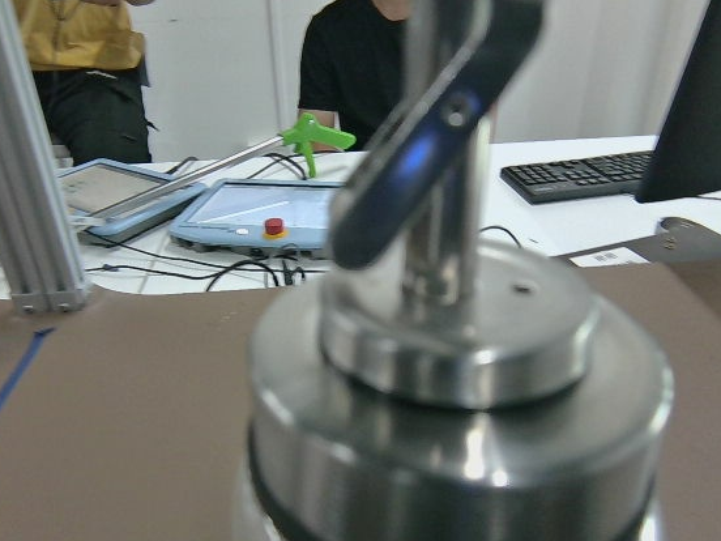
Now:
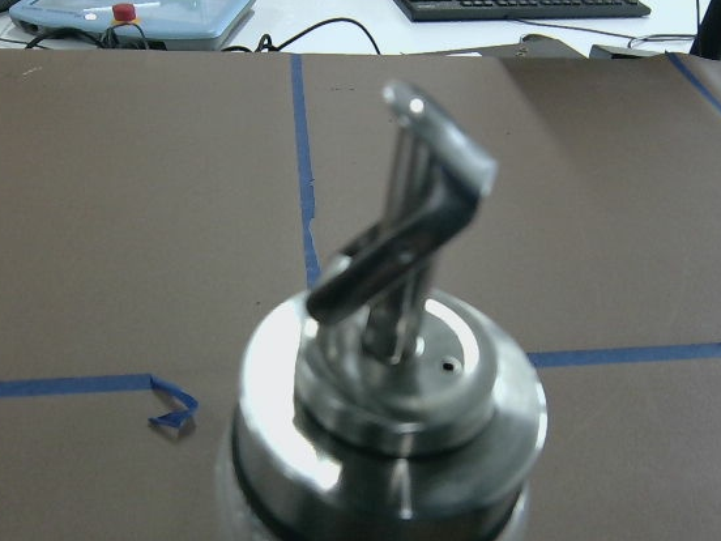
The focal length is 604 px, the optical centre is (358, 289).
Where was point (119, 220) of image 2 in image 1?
hidden
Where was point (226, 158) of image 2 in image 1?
hidden
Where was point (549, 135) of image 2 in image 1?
out of view
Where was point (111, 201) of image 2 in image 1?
hidden
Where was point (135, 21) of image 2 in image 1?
[283, 234]
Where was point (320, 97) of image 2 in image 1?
hidden
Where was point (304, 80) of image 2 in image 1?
hidden
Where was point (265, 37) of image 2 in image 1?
hidden
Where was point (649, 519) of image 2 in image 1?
out of view
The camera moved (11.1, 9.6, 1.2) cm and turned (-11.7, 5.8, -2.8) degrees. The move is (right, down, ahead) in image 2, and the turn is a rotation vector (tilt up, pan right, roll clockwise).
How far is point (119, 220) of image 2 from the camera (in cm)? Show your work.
Same point in image 1: hidden, so can't triangulate
Estimated depth ≈ 38.9 cm
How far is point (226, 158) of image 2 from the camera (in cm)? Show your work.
Same point in image 1: hidden, so can't triangulate
Estimated depth ≈ 45.1 cm
